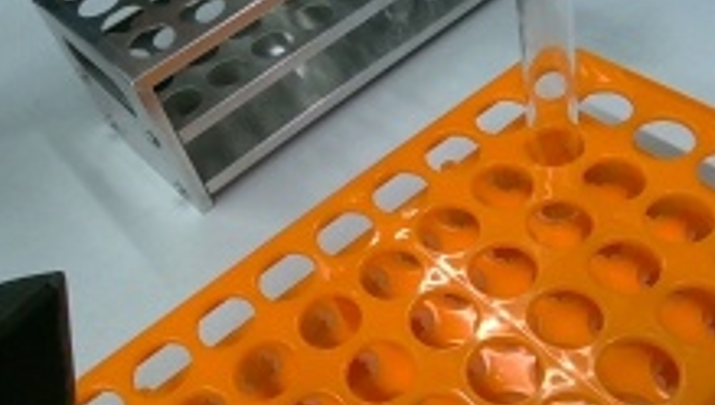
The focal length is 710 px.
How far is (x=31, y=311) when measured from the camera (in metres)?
0.080

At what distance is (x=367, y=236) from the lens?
0.214 m

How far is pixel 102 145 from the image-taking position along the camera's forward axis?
35.7 cm

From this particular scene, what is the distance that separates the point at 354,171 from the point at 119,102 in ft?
0.346

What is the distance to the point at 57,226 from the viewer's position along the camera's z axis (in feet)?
1.058

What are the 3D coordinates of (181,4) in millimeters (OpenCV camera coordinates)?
(-70, -78, 283)

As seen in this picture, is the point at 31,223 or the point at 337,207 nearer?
the point at 337,207

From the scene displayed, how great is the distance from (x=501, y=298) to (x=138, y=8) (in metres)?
0.192

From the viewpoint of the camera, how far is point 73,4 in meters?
0.302

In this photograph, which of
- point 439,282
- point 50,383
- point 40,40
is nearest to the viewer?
point 50,383

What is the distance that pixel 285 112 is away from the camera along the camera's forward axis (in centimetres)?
31.6

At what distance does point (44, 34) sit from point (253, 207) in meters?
0.235

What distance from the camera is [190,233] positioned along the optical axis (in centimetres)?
30.2

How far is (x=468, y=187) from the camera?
0.219m

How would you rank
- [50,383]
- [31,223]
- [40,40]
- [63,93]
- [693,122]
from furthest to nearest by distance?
[40,40]
[63,93]
[31,223]
[693,122]
[50,383]

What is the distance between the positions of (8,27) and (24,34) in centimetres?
2.0

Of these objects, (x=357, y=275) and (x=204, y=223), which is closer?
(x=357, y=275)

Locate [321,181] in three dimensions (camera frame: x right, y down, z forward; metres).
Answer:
(-0.016, -0.009, 0.307)

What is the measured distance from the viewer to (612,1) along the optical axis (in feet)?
1.140

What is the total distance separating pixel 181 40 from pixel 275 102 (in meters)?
0.059

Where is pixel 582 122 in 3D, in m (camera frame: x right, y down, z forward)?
(0.074, -0.026, 0.238)

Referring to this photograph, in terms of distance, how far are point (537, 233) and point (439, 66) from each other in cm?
15.4

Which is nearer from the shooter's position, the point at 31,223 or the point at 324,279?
the point at 324,279
